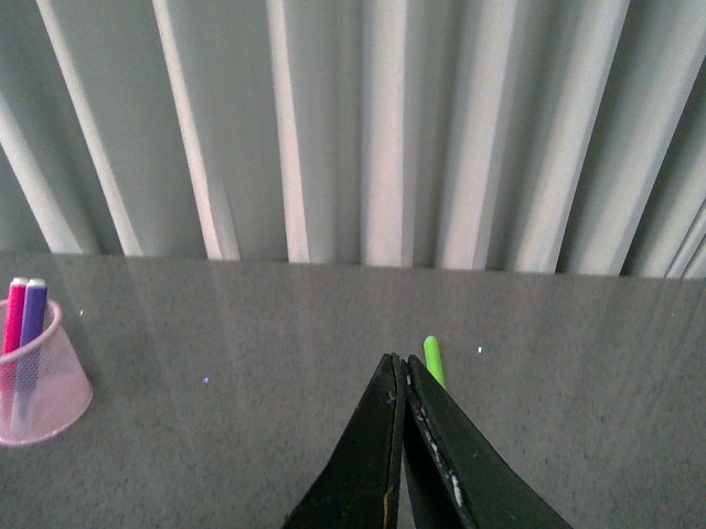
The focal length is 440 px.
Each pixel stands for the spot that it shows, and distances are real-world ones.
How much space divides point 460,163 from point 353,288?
21.5cm

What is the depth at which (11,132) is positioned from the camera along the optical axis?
0.554 meters

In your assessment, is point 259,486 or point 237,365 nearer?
point 259,486

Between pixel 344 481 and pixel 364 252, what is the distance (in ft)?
1.978

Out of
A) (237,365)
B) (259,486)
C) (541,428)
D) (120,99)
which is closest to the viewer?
(259,486)

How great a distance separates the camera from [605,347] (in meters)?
0.492

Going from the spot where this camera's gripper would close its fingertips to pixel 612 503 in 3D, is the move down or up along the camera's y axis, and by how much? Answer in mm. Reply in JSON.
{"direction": "down", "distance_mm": 158}

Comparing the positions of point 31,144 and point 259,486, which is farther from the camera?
point 31,144

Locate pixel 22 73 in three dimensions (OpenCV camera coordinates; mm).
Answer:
(-410, -244, 539)

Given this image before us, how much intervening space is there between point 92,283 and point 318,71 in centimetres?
42.2

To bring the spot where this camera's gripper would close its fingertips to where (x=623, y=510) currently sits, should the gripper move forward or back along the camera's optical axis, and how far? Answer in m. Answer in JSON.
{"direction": "forward", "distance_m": 0.230}

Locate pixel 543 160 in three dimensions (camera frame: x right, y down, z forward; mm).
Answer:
(240, -139, 553)

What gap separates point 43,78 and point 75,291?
0.277m

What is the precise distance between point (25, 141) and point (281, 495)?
551mm

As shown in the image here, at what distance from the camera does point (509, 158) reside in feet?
1.875

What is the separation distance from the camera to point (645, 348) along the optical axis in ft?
1.611

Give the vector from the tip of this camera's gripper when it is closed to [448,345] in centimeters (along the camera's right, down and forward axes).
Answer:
(9.8, 6.2, 39.2)

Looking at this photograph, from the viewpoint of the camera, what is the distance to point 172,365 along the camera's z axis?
0.471 meters

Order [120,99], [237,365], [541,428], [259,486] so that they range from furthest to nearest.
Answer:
[120,99] → [237,365] → [541,428] → [259,486]

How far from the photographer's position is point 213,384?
1.463 feet

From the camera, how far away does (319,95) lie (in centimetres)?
53.6

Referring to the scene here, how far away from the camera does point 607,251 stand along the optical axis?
0.603 metres

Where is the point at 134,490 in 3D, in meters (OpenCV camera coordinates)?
(-0.176, 0.177, 0.348)

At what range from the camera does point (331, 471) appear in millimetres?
65

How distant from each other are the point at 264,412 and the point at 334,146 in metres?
0.352

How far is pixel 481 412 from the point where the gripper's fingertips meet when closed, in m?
0.348
